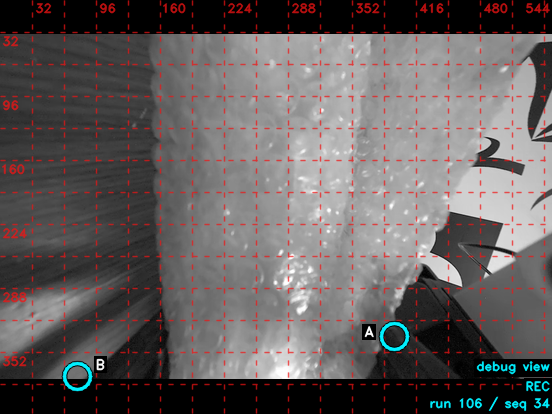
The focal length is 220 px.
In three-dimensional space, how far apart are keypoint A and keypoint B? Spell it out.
Twelve centimetres

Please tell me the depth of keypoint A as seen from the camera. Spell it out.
Eight centimetres

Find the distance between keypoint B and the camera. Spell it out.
Eight centimetres

